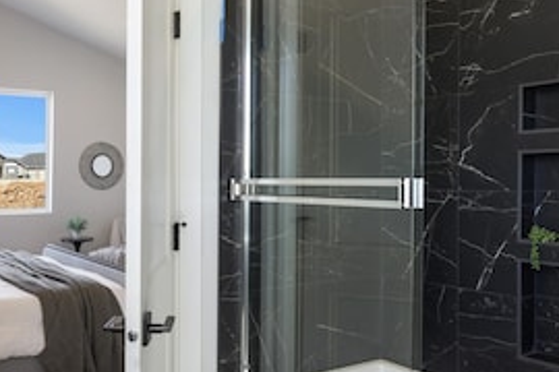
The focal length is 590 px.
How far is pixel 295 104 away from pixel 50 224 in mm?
4479

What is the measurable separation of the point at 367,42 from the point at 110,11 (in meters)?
3.52

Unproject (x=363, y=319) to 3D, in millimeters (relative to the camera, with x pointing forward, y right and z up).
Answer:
(2129, 272, -465)

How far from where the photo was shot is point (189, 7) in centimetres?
202

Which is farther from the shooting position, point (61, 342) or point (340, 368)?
point (61, 342)

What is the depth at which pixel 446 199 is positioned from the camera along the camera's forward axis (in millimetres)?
2500

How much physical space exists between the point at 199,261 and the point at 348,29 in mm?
943

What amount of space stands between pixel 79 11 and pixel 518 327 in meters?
4.43

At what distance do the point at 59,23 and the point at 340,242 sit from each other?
4.68 metres

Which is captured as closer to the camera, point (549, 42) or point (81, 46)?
point (549, 42)

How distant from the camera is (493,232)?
7.73ft

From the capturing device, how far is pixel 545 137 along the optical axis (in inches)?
87.2

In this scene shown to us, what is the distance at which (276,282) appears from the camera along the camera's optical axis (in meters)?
2.22

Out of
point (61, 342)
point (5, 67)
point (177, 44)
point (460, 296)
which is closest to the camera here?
point (177, 44)

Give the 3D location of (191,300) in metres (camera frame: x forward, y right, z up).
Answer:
(2.03, -0.32, -0.40)

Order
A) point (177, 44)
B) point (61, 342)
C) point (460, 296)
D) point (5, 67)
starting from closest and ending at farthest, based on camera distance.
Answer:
point (177, 44) < point (460, 296) < point (61, 342) < point (5, 67)

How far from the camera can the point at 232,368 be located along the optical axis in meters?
2.15

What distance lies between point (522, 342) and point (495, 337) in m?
0.09

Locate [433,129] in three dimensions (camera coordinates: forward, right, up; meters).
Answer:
(2.54, 0.60, 0.23)

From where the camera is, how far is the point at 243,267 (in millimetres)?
2168

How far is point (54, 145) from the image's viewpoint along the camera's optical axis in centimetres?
590

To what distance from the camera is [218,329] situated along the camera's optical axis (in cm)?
211
